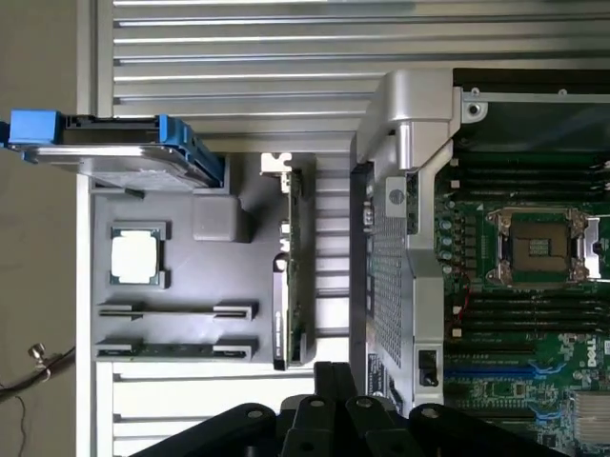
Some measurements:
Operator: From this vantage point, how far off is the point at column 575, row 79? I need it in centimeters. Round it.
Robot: 21
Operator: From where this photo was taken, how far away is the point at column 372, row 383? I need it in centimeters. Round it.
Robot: 36
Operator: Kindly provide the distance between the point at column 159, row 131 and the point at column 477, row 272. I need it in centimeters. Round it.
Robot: 30
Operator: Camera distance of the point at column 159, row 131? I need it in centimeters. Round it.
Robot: 22
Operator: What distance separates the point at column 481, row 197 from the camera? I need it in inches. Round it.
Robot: 14
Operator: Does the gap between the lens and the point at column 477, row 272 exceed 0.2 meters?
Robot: Yes
